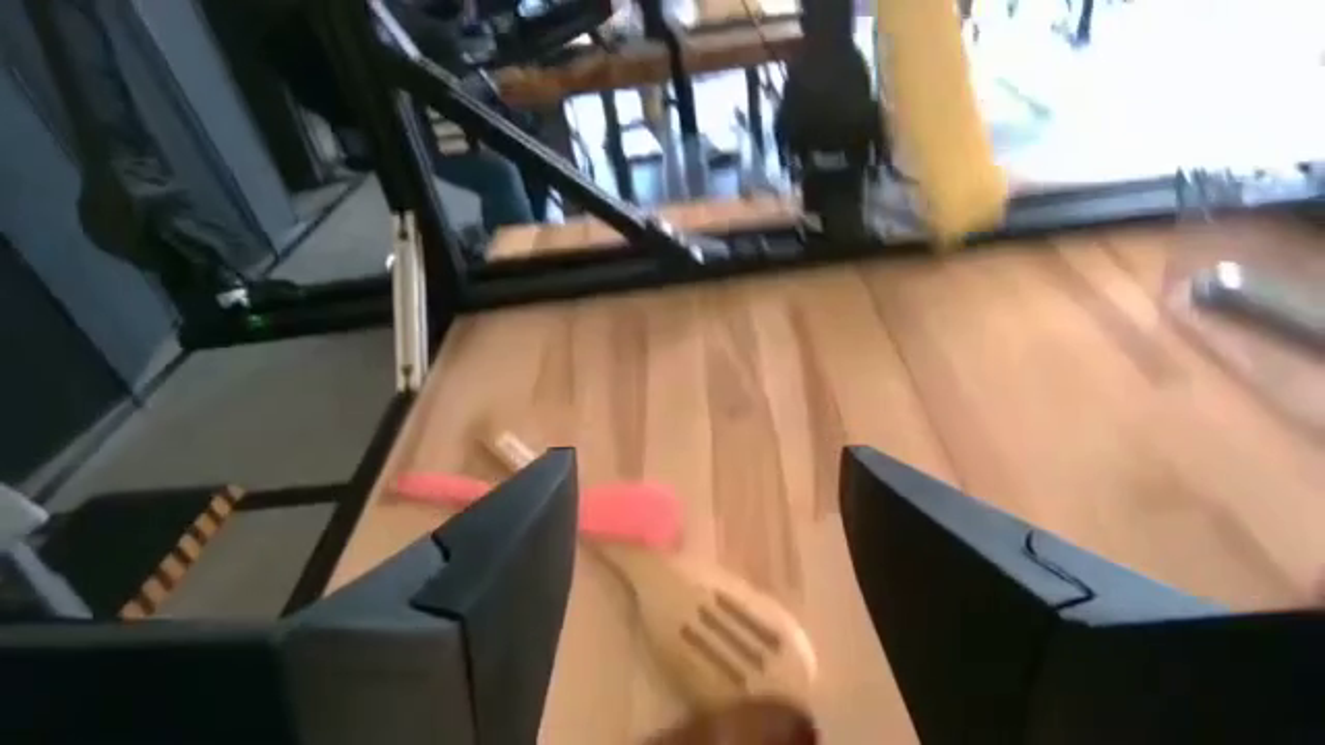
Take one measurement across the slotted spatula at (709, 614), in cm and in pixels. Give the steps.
Physical span ≈ 5.8 cm
Endpoints: (654, 651), (751, 587)
Apparent span = √((751 - 654)² + (651 - 587)²) = 116 px
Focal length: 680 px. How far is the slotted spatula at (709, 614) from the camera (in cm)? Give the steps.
Depth = focal length × physical span / apparent span = 680 × 5.8 / 116 = 34.0 cm
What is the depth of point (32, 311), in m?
1.972
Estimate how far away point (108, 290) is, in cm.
226.8
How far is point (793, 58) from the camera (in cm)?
52.1
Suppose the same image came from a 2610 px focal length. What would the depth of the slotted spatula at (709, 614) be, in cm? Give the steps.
Depth = focal length × physical span / apparent span = 2610 × 5.8 / 116 = 130.5 cm
